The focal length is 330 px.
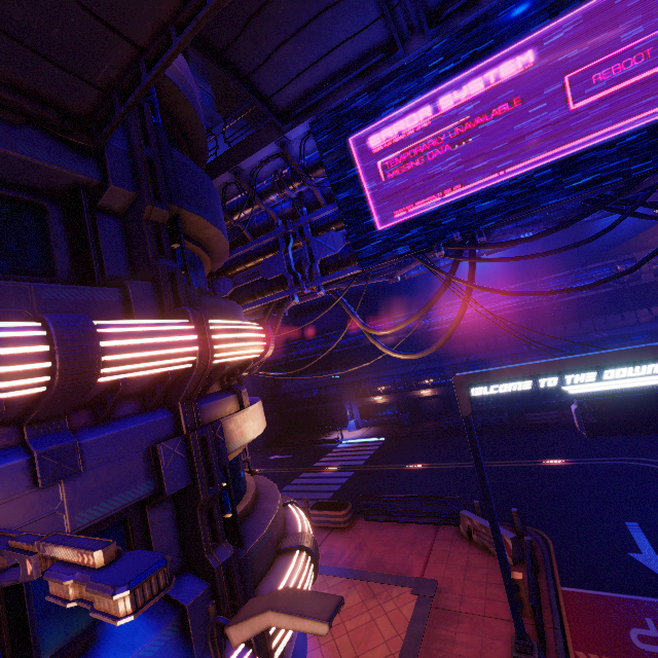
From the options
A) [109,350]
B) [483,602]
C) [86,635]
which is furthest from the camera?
[483,602]

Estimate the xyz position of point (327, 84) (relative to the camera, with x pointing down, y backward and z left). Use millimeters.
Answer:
(-6512, -8773, 41)

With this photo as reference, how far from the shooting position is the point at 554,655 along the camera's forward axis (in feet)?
26.6

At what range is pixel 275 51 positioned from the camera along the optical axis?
780cm

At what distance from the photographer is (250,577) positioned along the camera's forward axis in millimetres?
5551

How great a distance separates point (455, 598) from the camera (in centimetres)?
1044

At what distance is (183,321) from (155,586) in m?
3.83

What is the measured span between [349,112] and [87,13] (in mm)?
6449

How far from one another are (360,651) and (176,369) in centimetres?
1021

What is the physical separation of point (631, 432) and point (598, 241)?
34.5 metres

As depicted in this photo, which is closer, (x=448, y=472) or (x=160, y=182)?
(x=160, y=182)

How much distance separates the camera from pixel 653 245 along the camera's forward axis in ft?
87.2

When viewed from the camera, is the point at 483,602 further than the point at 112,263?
Yes

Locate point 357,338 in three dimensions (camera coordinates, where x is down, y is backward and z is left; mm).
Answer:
(985, -33188, -2852)

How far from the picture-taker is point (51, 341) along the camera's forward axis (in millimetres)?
3299

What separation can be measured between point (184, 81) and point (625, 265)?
30.1 metres

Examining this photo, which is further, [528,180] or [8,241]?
[528,180]

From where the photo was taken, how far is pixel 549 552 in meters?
11.8

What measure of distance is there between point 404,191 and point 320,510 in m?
15.4

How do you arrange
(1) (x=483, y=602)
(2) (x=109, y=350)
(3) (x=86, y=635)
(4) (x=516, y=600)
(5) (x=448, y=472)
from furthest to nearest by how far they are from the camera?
(5) (x=448, y=472)
(1) (x=483, y=602)
(4) (x=516, y=600)
(3) (x=86, y=635)
(2) (x=109, y=350)

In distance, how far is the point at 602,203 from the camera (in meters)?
7.59

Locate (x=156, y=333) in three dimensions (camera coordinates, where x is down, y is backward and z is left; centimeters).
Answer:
(6, -435, 228)

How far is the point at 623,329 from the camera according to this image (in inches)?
882
